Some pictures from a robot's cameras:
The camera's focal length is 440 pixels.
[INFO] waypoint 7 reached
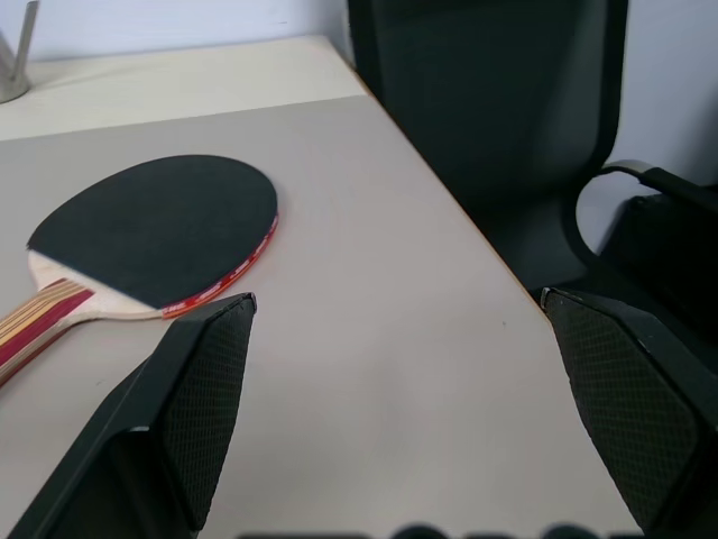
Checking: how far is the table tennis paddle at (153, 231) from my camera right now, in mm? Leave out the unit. 284
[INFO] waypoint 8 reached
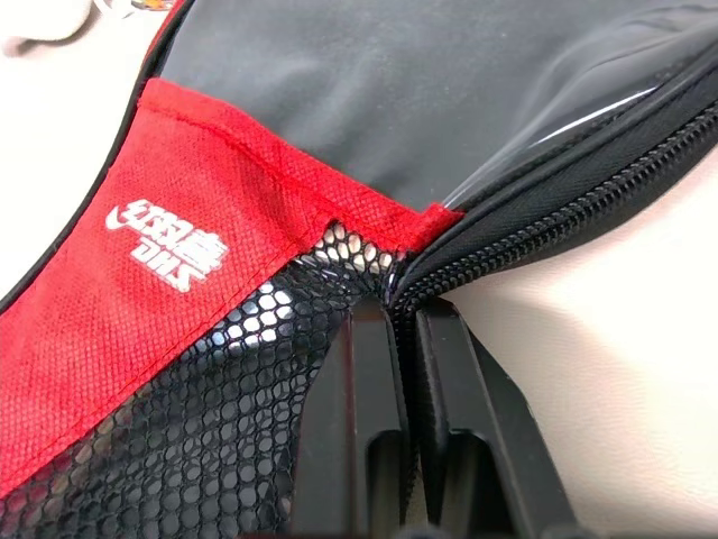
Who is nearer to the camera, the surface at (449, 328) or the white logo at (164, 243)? surface at (449, 328)
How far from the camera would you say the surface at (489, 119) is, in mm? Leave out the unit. 107
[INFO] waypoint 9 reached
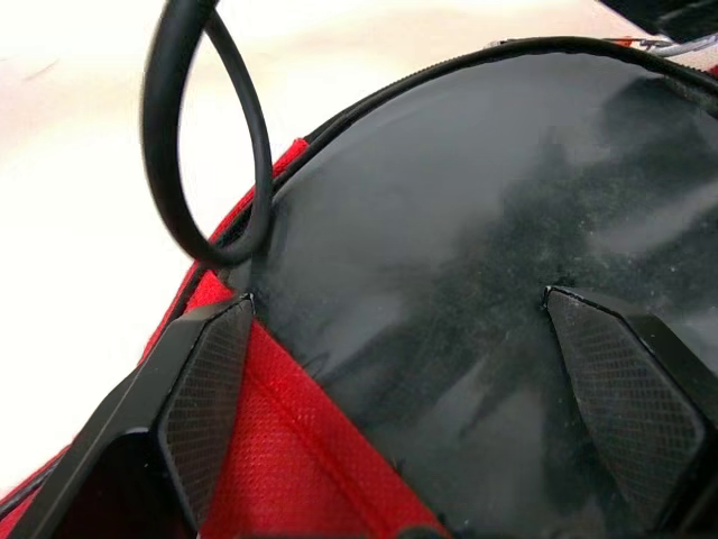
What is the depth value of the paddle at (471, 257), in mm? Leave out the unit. 111
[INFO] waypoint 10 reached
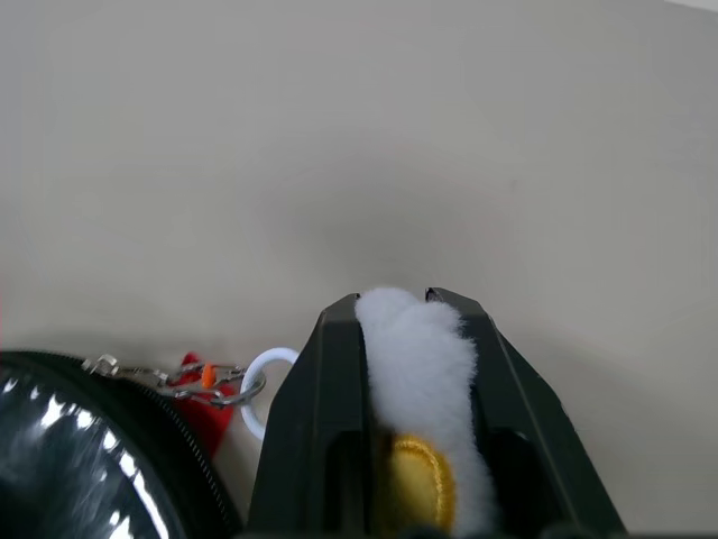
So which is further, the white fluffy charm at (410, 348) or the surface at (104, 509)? surface at (104, 509)
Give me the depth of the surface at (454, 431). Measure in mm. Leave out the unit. 62
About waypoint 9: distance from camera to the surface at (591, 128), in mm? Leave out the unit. 125
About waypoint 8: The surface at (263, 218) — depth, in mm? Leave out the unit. 109
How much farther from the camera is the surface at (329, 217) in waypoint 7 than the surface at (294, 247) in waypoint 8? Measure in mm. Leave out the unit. 194
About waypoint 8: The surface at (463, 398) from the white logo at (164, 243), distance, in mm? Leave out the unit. 84
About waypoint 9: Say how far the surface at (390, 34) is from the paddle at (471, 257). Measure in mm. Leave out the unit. 133
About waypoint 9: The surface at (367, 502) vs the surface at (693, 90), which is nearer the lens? surface at (367, 502)
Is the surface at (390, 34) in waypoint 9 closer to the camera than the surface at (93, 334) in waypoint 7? Yes.
